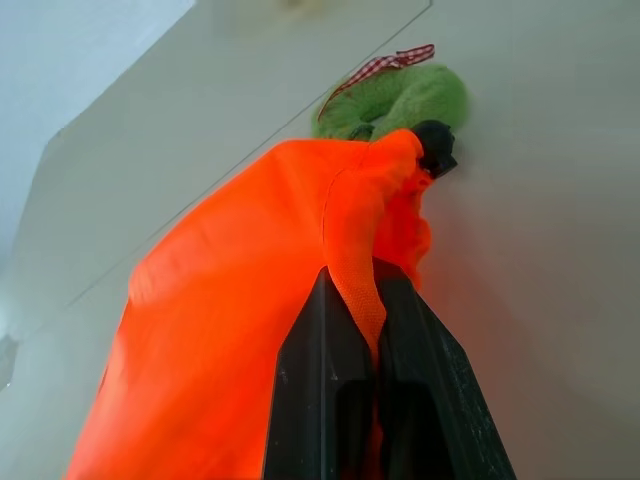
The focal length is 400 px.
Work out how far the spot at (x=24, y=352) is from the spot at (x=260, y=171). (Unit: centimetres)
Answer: 29.2
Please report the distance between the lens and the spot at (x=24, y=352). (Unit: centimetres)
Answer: 31.7
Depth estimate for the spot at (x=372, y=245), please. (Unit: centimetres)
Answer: 8.2
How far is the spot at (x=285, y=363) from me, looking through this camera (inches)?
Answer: 2.5
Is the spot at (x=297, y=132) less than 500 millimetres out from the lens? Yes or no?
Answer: yes
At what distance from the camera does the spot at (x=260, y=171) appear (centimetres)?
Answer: 16.0
